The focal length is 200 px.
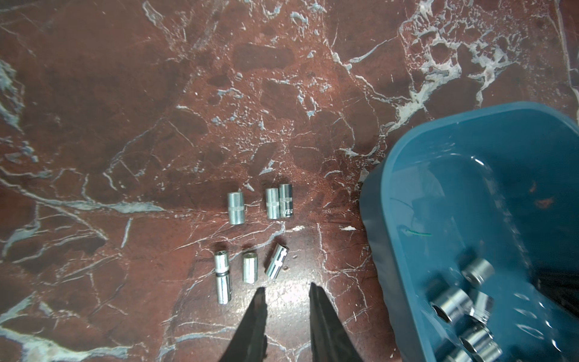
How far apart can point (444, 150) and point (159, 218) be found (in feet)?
0.858

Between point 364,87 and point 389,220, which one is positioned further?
point 364,87

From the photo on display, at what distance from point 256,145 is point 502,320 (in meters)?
0.287

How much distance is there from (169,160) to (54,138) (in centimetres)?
7.5

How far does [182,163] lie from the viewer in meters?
0.162

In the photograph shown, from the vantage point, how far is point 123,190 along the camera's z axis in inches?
6.04

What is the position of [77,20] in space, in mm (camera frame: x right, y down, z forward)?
(-153, -108, 147)

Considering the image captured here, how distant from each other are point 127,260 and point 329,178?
174mm

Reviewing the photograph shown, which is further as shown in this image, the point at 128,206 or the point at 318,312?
the point at 128,206

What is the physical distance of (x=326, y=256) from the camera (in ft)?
0.616

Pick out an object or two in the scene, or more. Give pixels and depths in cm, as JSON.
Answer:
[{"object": "red-brown marble table", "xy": [125, 125], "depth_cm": 15.3}, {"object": "outer sockets", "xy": [249, 268], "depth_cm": 16.2}]

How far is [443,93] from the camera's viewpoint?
8.43 inches

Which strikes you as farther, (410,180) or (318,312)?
(410,180)

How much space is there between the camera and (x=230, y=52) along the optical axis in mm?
169

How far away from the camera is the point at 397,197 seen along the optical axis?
195 millimetres

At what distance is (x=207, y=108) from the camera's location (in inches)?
6.51

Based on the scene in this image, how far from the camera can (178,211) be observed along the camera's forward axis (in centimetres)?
16.2

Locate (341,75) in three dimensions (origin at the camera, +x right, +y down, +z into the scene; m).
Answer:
(0.049, -0.092, 0.190)
